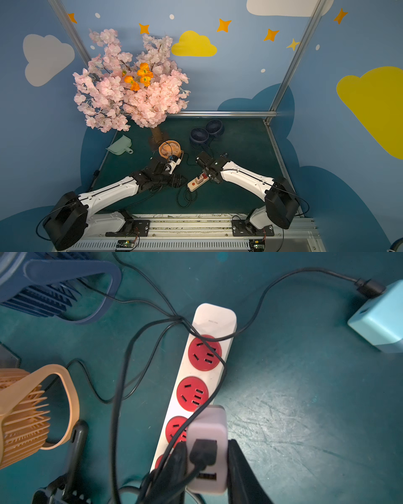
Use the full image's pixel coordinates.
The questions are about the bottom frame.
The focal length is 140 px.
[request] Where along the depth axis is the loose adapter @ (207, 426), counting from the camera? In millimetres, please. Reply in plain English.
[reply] Around 78 mm.
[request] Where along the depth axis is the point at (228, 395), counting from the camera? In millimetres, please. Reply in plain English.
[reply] Around 183 mm.
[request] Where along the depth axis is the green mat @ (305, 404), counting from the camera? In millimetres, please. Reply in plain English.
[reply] Around 163 mm.
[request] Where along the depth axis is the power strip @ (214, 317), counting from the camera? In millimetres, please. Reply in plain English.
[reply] Around 155 mm.
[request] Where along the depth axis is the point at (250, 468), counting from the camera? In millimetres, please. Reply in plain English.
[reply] Around 63 mm.
